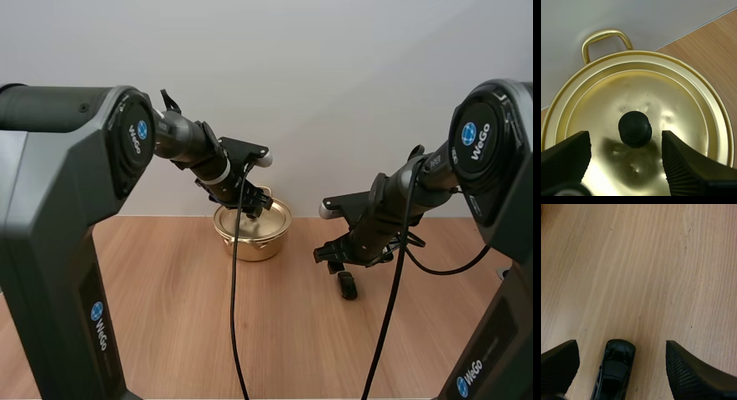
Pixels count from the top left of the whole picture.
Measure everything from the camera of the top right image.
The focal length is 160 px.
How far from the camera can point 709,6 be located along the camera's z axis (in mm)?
237

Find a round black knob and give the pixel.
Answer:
[635,128]

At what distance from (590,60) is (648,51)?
6.5 cm

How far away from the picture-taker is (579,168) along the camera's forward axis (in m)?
0.10

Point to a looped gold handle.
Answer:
(606, 40)

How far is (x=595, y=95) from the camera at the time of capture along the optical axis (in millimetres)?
163

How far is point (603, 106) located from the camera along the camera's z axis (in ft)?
0.51

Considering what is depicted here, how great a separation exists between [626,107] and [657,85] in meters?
0.04

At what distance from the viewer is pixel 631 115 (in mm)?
123

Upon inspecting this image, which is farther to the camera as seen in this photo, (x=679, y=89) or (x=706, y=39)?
(x=706, y=39)

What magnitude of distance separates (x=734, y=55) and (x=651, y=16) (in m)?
0.16

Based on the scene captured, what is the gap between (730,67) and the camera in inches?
9.72

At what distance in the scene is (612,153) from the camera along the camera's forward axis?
140mm

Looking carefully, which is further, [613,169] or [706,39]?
[706,39]

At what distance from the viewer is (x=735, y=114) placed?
0.22 m

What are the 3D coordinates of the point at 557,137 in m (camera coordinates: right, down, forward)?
(-0.075, 0.037, 0.149)

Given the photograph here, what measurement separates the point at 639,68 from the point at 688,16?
0.13 m

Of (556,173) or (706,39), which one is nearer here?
(556,173)

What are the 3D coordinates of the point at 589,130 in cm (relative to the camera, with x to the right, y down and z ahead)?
(-4.6, 3.0, 15.0)
